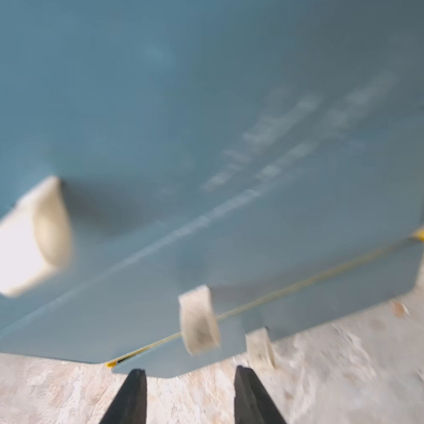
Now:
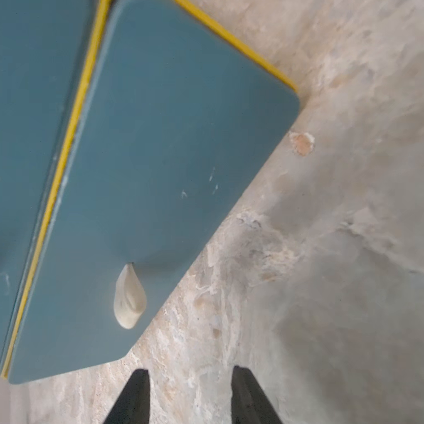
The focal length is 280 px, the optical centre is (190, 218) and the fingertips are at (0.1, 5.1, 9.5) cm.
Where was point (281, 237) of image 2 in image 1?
[367, 356]
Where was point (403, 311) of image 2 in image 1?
out of view
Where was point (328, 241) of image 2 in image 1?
[403, 376]
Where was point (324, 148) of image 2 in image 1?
[413, 321]
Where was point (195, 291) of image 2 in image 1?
[273, 357]
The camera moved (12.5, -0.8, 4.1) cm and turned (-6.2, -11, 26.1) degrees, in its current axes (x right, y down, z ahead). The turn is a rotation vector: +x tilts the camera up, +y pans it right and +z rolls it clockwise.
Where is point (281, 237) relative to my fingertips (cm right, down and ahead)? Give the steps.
Same point in image 1: (367, 356)
Lens distortion: small
Without the rotation = (367, 356) rotated by (6.2, 11, -26.1) degrees = (490, 226)
Disparity in x = 490 - 281 = 209 px
Pixels from centre = 490 - 190 = 300 px
Depth = (focal length * move right - pixels from centre * move ahead) / disparity = (280 * 12.5 - 300 * 4.1) / 209 = (3500 - 1230) / 209 = 2270 / 209 = 10.9 cm
Right of the camera = (x - centre x) * depth / focal length = (281 - 190) * 10.9 / 280 = 3.5 cm
Down from the camera = (y - centre y) * depth / focal length = (237 - 218) * 10.9 / 280 = 0.7 cm
From the fingertips = (right, down, depth) - fingertips = (3.5, 0.7, 10.9) - (0.1, 5.1, 9.5) = (3.4, -4.4, 1.4) cm
Would the fingertips close on that exact spot? no
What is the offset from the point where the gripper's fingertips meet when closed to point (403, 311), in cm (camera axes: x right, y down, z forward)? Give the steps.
Same point in image 1: out of view, so can't triangulate
Estimated depth ≈ 7.9 cm
Right of the camera ≈ 6.0 cm
Down from the camera ≈ 2.4 cm
From the fingertips = (right, down, depth) - fingertips = (6.0, 2.4, 7.9) - (0.1, 5.1, 9.5) = (5.9, -2.7, -1.6) cm
Would the fingertips close on that exact spot? no
